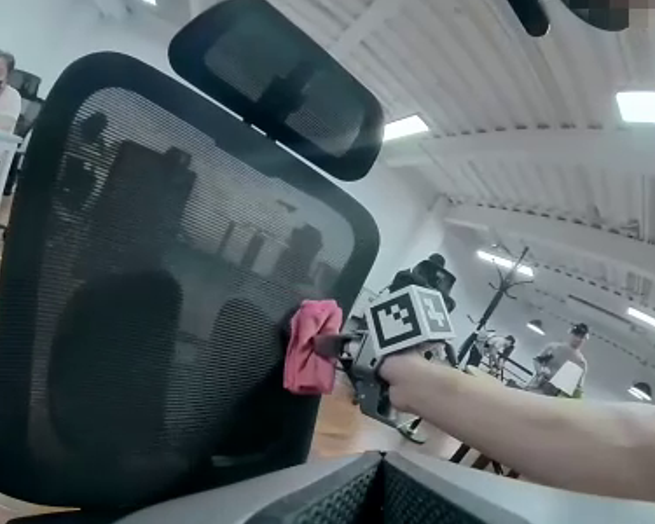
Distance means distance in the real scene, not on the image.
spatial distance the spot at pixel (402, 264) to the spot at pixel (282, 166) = 4.25 m
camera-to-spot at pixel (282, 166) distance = 0.39 m
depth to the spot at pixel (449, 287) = 1.71 m
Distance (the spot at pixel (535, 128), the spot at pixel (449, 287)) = 1.75 m
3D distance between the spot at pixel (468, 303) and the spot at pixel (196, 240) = 4.84 m
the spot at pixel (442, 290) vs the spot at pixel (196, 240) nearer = The spot at pixel (196, 240)
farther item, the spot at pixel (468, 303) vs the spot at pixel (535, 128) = The spot at pixel (468, 303)
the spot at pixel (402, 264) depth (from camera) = 4.42 m
